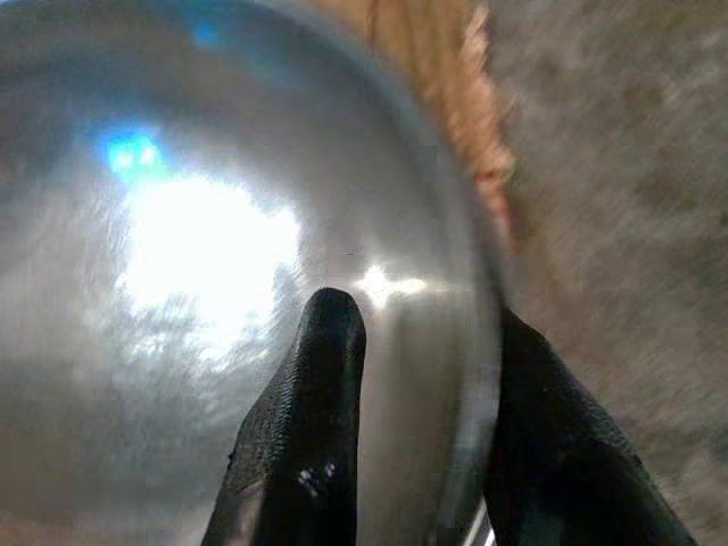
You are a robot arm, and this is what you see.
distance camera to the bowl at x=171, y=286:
12.5 centimetres.
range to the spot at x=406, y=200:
10.3 centimetres.
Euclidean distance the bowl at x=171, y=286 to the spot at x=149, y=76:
5.6 centimetres.
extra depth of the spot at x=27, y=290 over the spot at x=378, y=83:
2.7 centimetres.
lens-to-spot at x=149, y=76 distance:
12.1 centimetres.
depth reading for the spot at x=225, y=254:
12.6 centimetres.
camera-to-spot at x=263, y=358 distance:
12.1 centimetres.
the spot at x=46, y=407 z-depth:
11.6 centimetres.
